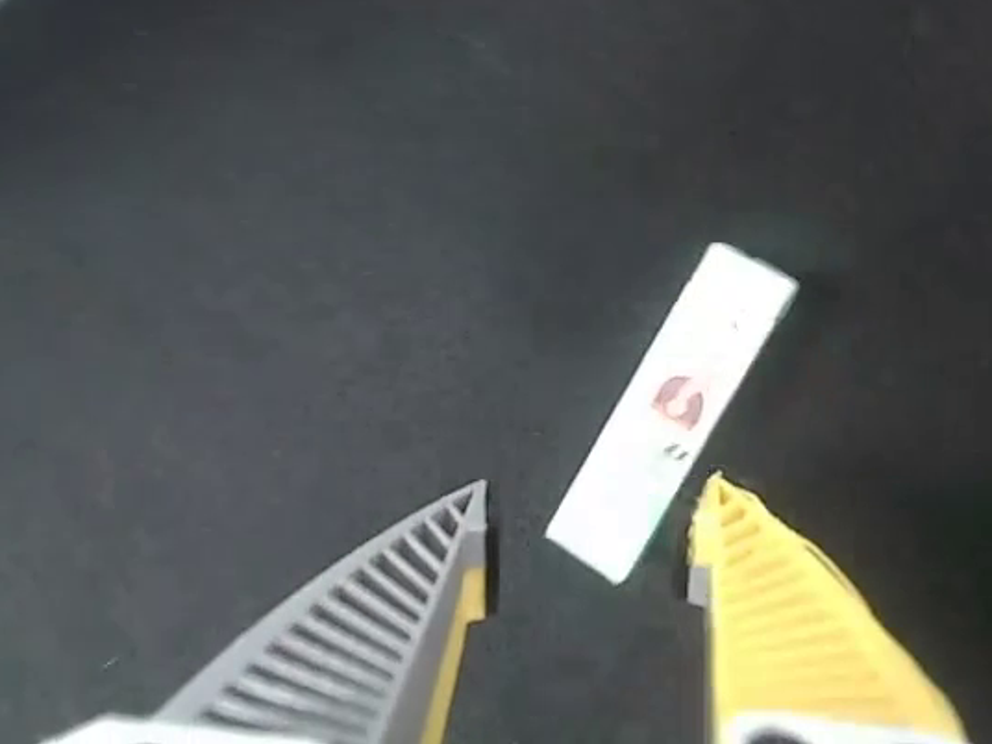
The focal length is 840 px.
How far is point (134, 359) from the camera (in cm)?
20.1
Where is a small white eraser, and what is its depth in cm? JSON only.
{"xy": [733, 300], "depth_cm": 15.8}
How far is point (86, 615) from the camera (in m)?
0.208
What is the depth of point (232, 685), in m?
0.082
